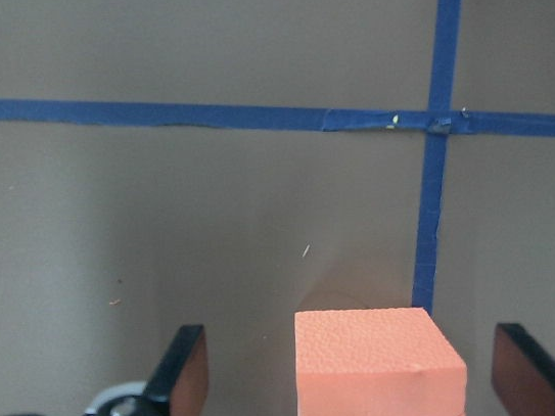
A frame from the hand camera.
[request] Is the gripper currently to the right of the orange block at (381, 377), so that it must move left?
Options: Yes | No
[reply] No
